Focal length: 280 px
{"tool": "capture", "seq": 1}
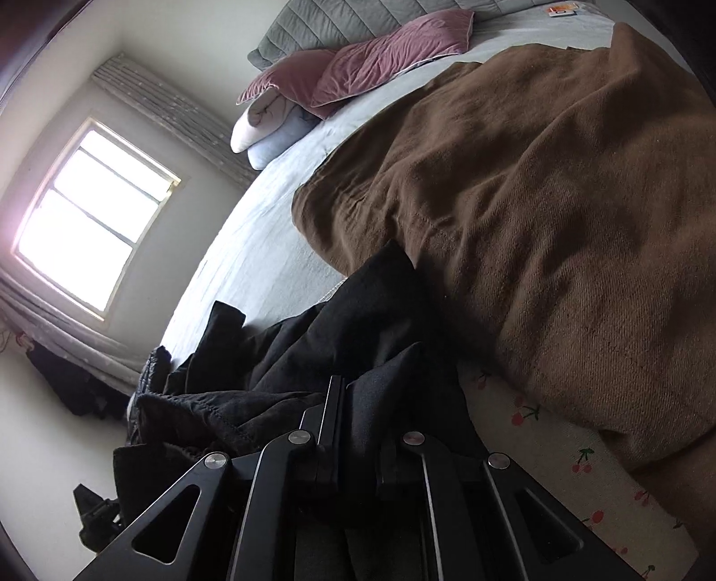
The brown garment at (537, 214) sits 3.7 inches from the camera.
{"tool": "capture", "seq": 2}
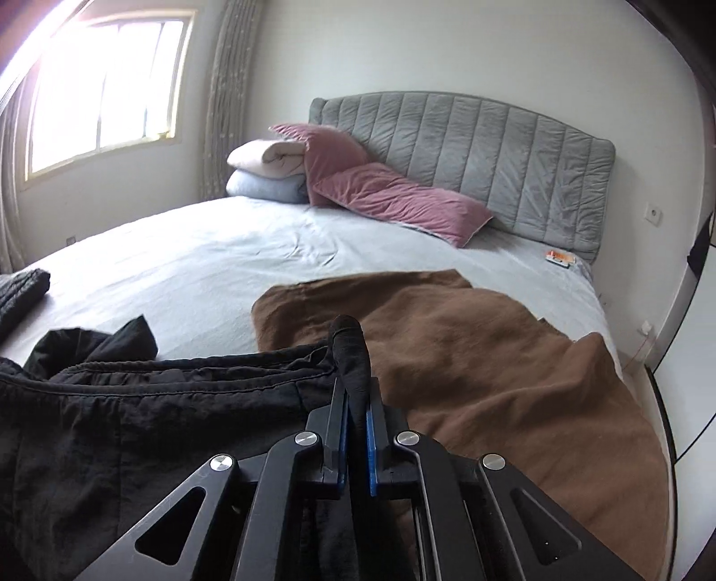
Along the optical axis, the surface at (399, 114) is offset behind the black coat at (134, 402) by 38.8 inches.
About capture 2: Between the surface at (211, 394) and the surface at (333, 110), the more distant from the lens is the surface at (333, 110).
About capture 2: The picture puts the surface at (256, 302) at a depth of 12.6 inches.
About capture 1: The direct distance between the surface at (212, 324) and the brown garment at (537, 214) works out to 12.8 inches.
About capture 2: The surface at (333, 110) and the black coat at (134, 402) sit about 69.1 inches from each other.
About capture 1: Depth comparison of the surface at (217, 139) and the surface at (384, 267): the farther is the surface at (217, 139).
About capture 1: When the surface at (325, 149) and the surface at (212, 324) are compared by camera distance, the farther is the surface at (325, 149).
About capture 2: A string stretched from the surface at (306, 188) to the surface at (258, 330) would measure 39.4 inches.
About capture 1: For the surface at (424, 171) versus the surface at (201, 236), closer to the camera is the surface at (424, 171).
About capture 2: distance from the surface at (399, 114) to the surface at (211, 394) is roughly 58.5 inches
